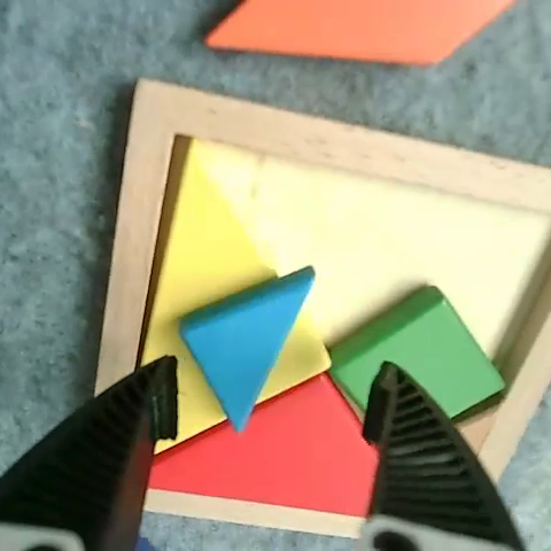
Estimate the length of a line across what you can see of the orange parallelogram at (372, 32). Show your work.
Actual span ≈ 5.4 cm
Edges: (209, 32), (478, 32)
Span in the image = 478 − 209 = 269 px
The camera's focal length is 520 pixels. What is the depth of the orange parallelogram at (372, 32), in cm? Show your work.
Distance from the camera = focal length × actual span / span in the image = 520 × 5.4 / 269 = 10.4 cm
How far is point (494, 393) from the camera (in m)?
0.139
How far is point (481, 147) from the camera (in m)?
0.123
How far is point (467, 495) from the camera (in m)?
0.081
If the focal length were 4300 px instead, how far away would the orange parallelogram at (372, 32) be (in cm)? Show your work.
Distance from the camera = focal length × actual span / span in the image = 4300 × 5.4 / 269 = 86.3 cm
